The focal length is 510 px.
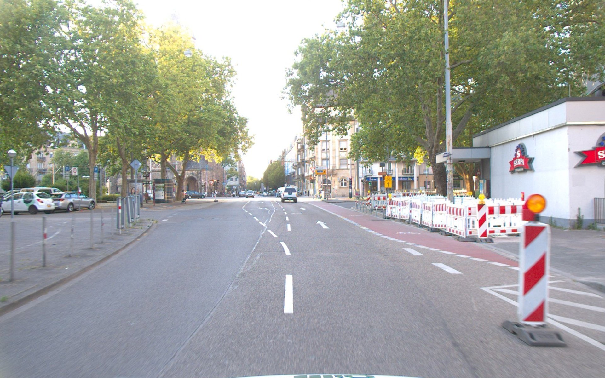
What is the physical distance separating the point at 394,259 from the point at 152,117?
42613 mm

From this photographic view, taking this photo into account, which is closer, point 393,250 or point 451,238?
point 393,250

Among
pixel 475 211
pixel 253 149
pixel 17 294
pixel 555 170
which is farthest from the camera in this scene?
pixel 253 149

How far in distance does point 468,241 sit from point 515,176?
895cm

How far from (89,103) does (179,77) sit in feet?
66.2

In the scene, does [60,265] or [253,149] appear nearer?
[60,265]

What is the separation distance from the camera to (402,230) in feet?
66.4

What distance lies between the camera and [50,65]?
3275 centimetres

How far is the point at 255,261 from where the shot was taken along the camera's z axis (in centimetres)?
1117

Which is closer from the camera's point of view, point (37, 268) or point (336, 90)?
point (37, 268)

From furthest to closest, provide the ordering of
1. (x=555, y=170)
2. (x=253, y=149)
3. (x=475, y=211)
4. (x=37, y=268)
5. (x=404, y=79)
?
(x=253, y=149)
(x=404, y=79)
(x=555, y=170)
(x=475, y=211)
(x=37, y=268)

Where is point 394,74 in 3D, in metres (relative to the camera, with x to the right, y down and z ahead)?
(4.27, -5.20, 24.87)

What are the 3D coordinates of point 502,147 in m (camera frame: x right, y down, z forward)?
(9.70, -1.80, 25.28)

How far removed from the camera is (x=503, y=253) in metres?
13.4

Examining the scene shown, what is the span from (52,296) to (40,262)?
3182 millimetres

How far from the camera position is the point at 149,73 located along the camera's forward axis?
4162cm

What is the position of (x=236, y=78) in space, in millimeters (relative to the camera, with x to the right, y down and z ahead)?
(-9275, -13278, 66204)

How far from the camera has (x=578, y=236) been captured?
52.5ft

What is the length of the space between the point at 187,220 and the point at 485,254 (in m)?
17.1

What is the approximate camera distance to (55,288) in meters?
8.10

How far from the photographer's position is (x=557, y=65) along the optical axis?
2408 cm

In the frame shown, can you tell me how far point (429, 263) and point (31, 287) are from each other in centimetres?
771

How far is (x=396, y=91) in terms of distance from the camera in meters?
25.2
